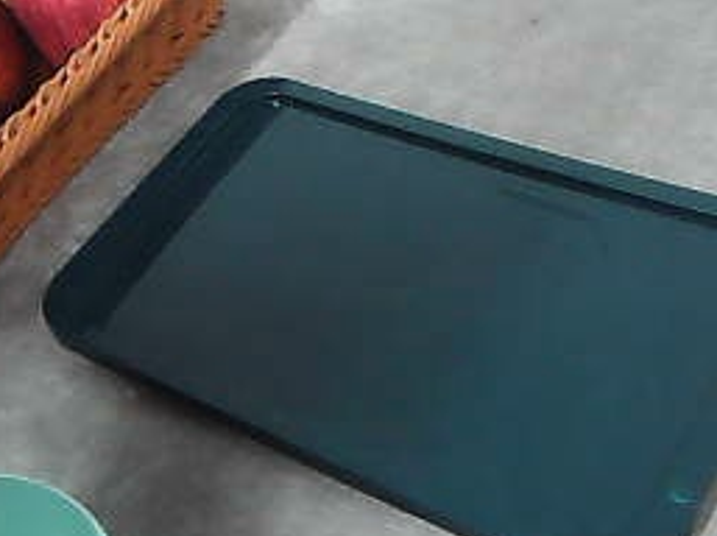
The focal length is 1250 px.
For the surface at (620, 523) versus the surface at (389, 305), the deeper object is the surface at (389, 305).
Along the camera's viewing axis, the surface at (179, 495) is 43.7 centimeters out.
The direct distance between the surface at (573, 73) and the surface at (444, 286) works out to 12.8 centimeters.
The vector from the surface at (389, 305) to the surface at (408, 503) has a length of 9.0 centimeters.
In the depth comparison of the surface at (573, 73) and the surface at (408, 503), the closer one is the surface at (408, 503).
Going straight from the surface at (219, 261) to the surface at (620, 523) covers 19.4 centimeters.
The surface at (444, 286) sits 47.6 centimeters from the camera.
